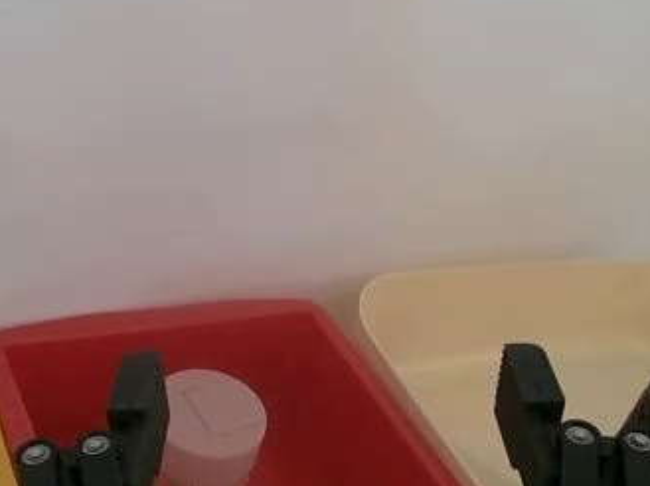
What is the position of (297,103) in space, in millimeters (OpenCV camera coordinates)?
(-13, -65, 371)

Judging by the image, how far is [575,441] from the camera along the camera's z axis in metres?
0.147

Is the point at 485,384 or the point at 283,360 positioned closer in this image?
the point at 283,360

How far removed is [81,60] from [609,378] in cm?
50.9

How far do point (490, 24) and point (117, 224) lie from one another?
8.81 inches

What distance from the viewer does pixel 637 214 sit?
691 millimetres

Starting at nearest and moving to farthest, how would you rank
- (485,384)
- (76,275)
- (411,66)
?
(76,275), (411,66), (485,384)

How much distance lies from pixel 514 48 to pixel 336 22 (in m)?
0.134

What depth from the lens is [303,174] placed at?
15.71 inches

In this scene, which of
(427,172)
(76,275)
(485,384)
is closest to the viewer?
(76,275)

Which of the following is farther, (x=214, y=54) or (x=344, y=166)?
(x=344, y=166)

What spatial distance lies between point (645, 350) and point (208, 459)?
49.5 cm

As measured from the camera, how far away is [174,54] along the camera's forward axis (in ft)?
1.032

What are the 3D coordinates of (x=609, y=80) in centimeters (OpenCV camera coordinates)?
(18.8, -10.7, 52.7)

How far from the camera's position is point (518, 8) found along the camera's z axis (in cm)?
42.9

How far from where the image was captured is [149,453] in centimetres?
15.7

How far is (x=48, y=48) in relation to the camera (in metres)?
0.280

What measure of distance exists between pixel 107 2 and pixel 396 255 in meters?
0.259

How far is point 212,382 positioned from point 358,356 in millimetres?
103

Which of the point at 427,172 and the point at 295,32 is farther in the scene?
the point at 427,172

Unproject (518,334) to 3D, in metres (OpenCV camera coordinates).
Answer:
(0.144, 0.069, 0.579)

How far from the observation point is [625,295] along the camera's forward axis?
25.19 inches

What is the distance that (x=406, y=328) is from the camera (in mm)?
498
